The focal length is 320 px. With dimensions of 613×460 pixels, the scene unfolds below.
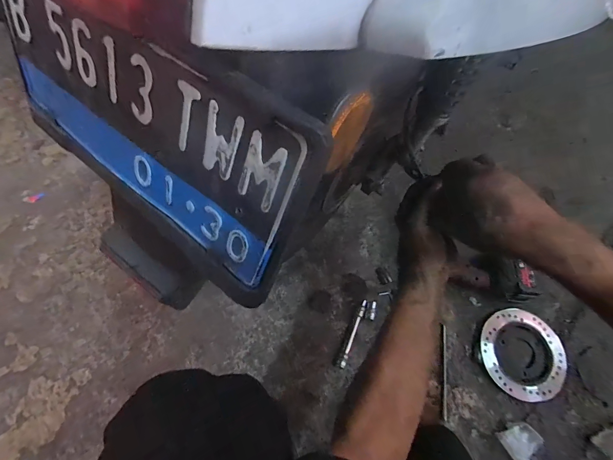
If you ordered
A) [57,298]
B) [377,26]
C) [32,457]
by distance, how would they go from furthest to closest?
[57,298], [32,457], [377,26]

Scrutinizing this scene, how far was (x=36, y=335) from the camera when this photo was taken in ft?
2.108

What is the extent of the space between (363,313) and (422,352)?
0.292 m

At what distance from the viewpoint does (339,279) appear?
714mm

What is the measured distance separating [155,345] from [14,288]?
0.335 m

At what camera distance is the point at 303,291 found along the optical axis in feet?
2.285

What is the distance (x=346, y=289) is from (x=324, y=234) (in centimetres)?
13.5

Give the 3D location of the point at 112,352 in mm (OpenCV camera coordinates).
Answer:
(-386, 244, 641)

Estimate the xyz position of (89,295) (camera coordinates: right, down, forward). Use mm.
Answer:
(-464, 140, 689)

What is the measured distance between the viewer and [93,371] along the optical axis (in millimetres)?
624

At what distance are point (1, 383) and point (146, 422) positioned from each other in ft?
1.856

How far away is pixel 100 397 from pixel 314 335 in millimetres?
420

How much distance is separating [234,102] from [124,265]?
0.796ft

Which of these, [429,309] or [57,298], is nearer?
[429,309]

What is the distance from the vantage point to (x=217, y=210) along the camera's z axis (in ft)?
0.681

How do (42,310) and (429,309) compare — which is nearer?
(429,309)

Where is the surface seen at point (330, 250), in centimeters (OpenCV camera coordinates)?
(5.6, 4.8, 74.7)

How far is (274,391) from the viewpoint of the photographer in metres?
0.609

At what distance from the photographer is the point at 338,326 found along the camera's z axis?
66.5 cm

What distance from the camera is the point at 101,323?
66.1 centimetres

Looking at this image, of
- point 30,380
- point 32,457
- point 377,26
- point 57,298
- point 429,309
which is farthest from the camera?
point 57,298

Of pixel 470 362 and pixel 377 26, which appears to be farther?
pixel 470 362

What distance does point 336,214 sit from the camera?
29.56 inches
